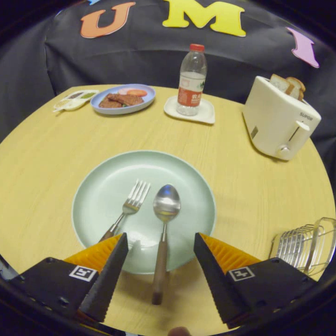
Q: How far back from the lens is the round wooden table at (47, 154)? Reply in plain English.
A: It's roughly 27.7 cm from the lens.
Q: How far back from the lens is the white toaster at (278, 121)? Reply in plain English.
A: It's roughly 22.5 cm from the lens.
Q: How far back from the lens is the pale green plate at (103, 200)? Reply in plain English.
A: It's roughly 21.8 cm from the lens.
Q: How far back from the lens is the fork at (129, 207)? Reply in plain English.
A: It's roughly 21.2 cm from the lens.
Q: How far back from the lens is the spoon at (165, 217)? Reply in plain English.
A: It's roughly 20.0 cm from the lens.
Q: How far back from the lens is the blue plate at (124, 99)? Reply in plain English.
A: It's roughly 38.7 cm from the lens.
